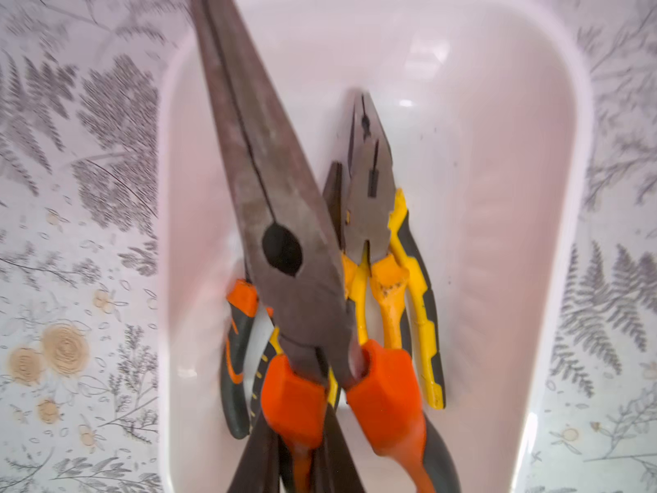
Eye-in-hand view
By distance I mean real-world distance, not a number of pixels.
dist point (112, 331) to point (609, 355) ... 12.4 inches.
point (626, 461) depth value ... 6.9 inches.
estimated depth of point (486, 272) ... 6.4 inches.
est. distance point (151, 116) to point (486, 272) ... 8.8 inches.
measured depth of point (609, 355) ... 6.6 inches.
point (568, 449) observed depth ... 6.9 inches.
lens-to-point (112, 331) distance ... 7.3 inches.
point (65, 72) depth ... 6.6 inches.
